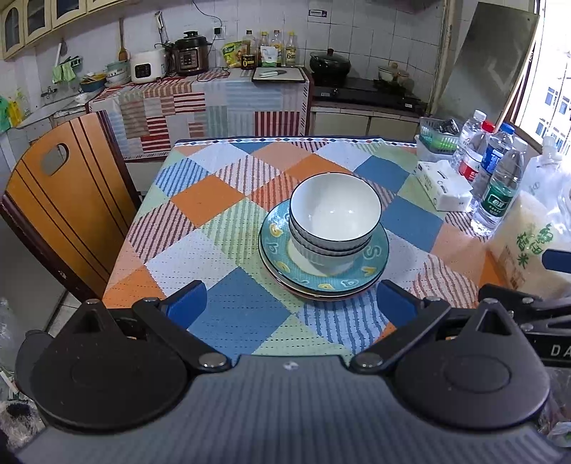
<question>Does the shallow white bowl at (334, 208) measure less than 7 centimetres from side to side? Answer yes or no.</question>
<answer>No</answer>
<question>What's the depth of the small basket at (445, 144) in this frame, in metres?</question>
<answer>I'd estimate 0.607 metres.</answer>
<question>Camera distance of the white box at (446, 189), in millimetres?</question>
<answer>It's 507 millimetres away.</answer>
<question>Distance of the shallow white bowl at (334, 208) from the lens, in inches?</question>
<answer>Somewhere near 14.4 inches.</answer>
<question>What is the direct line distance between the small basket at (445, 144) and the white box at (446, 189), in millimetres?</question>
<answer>Close to 185 millimetres.</answer>
